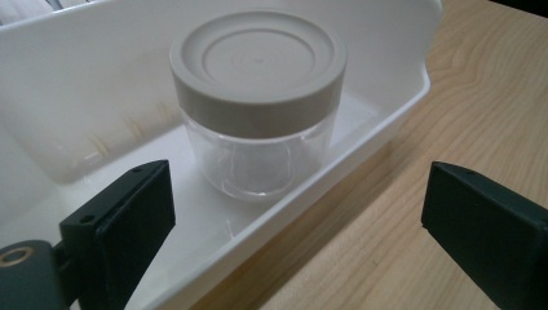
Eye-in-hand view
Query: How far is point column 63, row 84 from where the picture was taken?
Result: 15.9 cm.
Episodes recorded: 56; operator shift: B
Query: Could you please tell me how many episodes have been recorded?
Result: 56 episodes
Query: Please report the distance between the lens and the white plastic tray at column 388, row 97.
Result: 21.6 cm.
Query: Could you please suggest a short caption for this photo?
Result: Lidded clear jar in a white bin
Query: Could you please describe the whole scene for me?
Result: A white plastic bin rests on a light wood-grain surface, and a clear container with a grey screw-style lid stands inside it. Two dark gripper fingers reach into view from the left and right, one over the bin and the other over the wooden surface.
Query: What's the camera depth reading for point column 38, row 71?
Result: 14.8 cm.
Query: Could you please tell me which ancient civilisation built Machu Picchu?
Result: Machu Picchu was built by the Inca civilisation in the 15th century.
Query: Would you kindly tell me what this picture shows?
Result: A clear jar with a grey lid sits inside a white plastic bin on a wood-grain surface, with dark gripper fingers in the foreground.
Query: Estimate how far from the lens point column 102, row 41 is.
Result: 16.1 cm.
